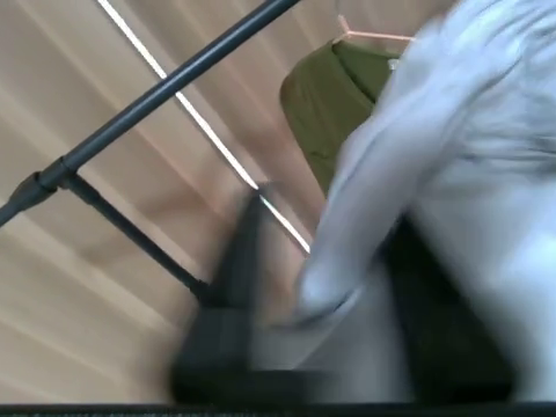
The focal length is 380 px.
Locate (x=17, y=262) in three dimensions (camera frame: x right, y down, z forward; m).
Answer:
(-0.499, 0.103, 0.727)

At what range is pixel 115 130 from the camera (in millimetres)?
443

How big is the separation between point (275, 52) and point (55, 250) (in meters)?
0.550

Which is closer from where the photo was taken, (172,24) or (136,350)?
(172,24)

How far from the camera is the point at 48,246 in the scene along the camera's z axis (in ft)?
2.348

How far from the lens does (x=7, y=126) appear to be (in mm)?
583

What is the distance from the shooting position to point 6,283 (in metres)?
0.752

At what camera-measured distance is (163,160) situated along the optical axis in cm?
65.8

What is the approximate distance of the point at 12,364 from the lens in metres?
0.874

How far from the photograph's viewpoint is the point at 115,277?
0.788m

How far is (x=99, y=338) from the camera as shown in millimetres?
881

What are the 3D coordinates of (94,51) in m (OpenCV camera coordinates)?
(-0.270, -0.231, 0.554)

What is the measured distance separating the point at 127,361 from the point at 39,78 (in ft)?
2.277

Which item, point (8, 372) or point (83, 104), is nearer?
point (83, 104)

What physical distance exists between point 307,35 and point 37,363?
93.1 centimetres

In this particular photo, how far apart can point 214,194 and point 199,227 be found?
8.3cm

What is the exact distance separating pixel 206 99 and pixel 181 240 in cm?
29.4

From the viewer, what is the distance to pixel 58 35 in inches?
21.12

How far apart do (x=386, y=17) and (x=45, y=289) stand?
0.828 meters

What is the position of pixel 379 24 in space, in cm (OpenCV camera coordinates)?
(17.0, -30.9, 62.1)

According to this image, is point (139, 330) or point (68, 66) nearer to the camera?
point (68, 66)
